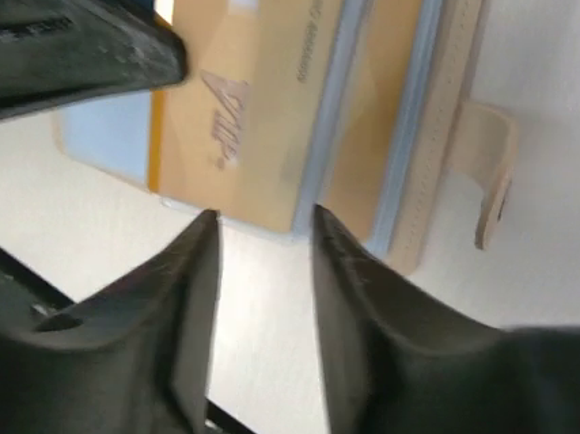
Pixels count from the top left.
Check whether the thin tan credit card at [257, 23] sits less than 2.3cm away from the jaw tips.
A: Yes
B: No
B
